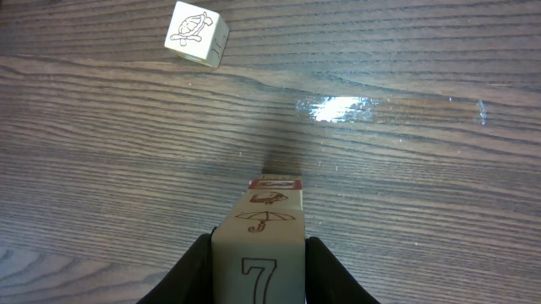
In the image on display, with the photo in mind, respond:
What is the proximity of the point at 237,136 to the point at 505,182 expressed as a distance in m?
0.194

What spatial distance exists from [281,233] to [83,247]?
0.725 ft

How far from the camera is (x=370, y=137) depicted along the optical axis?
0.649 ft

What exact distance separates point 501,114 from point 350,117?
0.338 feet

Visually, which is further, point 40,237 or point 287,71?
point 40,237

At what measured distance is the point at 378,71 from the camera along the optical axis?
19.4 centimetres

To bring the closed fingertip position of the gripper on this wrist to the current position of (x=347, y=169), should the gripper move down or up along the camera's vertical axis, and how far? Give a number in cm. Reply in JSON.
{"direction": "up", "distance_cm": 2.1}

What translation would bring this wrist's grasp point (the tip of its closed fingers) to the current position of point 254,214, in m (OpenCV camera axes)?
(-0.005, -0.011, 0.008)

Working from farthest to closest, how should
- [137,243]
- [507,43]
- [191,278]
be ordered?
1. [137,243]
2. [507,43]
3. [191,278]

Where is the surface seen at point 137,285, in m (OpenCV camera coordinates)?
(-0.108, 0.110, 0.224)

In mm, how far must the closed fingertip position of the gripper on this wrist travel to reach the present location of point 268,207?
22

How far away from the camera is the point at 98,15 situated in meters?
0.212

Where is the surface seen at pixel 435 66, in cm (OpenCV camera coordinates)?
(11.7, -5.9, 19.0)

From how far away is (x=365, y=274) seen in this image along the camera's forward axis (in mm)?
205

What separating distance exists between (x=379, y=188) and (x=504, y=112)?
3.91 inches

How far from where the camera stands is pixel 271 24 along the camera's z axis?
7.85 inches

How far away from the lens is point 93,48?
0.702ft

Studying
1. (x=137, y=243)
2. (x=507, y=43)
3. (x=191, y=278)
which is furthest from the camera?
(x=137, y=243)

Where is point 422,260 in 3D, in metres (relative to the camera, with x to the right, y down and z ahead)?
(0.113, 0.081, 0.200)

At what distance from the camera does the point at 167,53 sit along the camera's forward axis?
20.9 centimetres

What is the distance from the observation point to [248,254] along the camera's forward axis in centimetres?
7.9

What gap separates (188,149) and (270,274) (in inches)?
5.98

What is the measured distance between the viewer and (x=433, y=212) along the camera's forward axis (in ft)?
0.647

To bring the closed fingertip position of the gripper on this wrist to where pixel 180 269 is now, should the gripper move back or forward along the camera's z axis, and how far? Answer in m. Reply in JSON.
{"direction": "back", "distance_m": 0.027}

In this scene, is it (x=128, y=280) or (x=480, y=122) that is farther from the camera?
(x=128, y=280)

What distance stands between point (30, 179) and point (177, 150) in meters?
0.132

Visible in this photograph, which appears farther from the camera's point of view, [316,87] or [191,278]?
[316,87]
